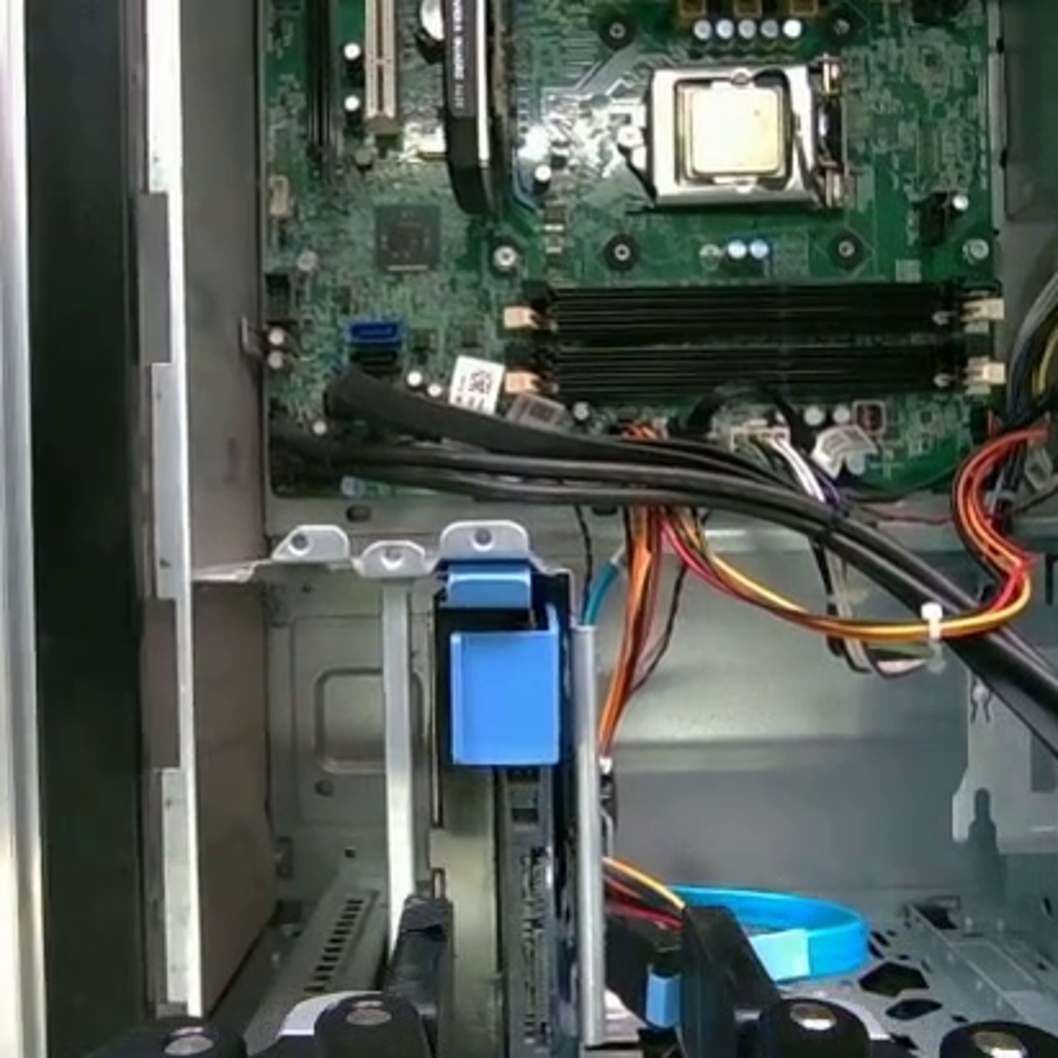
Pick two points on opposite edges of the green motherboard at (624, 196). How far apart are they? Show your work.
Physical span ≈ 24.2 cm
Edge pixels: (266, 196), (989, 196)
Apparent span = 989 − 266 = 723 px
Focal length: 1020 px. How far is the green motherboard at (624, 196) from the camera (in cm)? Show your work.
Depth = focal length × physical span ÷ apparent span = 1020 × 24.2 ÷ 723 = 34.1 cm
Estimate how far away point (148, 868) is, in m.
0.186
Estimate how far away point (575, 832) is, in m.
0.210
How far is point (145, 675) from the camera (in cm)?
18.7
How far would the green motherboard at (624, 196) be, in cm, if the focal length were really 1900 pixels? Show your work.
Depth = focal length × physical span ÷ apparent span = 1900 × 24.2 ÷ 723 = 63.6 cm
